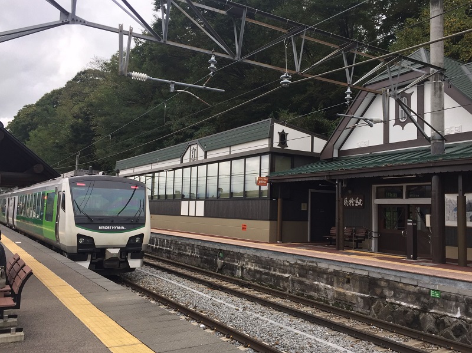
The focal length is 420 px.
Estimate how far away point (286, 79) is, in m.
10.33
